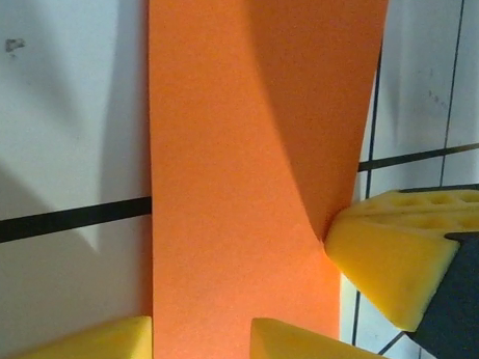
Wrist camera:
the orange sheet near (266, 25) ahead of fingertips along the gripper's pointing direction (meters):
0.048
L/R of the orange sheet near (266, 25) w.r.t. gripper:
right
